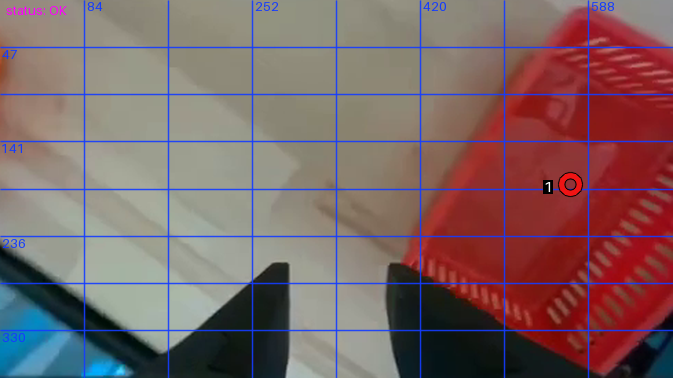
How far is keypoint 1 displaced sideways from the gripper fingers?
Right 14.2 cm
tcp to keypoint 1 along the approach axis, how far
~13.8 cm
